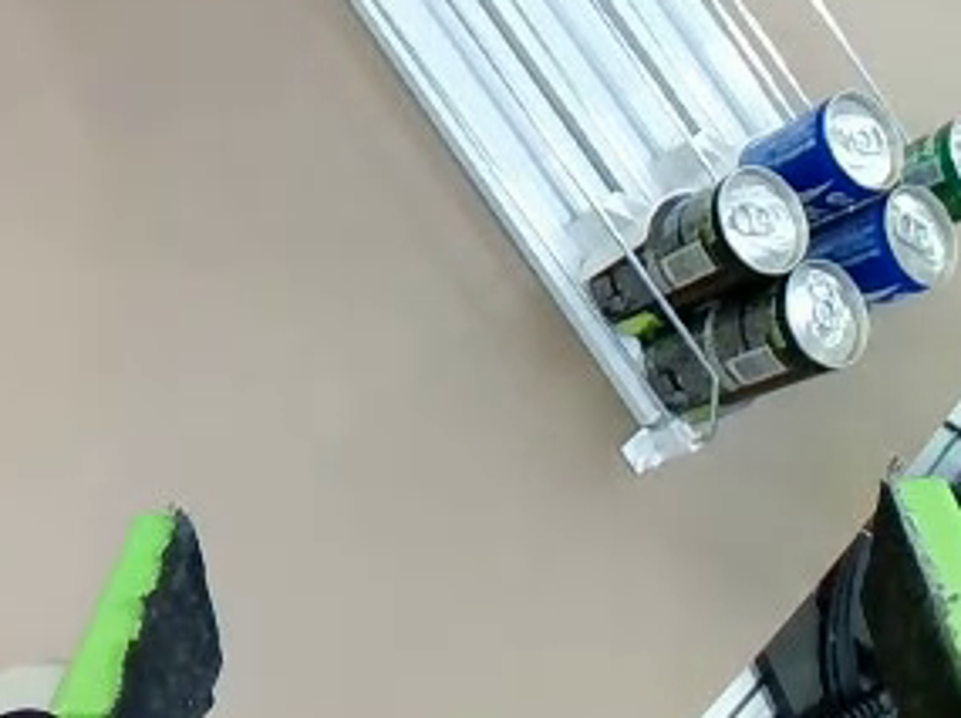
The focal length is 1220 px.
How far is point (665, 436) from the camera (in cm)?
61.2
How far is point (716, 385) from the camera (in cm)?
57.6
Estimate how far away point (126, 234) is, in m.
0.535
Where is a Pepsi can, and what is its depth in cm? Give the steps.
Pixel: (841, 156)
Opposite edges: (804, 116), (855, 207)
Size in the image = √((855 - 804)² + (207 - 116)²) = 104 px
Physical size ≈ 5.0 cm
Depth = focal length · physical size / size in the image = 1220 · 5.0 / 104 = 58.7 cm
